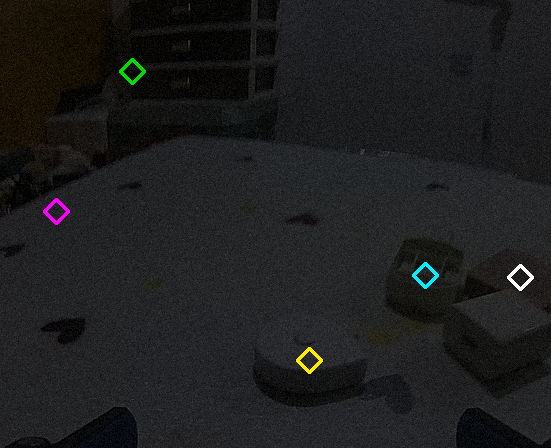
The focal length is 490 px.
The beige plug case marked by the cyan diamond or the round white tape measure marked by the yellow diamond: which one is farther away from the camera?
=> beige plug case
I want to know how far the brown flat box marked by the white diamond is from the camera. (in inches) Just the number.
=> 12.3
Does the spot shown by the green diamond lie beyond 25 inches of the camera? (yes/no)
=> yes
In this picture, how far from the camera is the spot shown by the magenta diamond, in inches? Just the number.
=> 18.7
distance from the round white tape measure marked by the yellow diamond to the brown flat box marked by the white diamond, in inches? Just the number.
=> 7.1
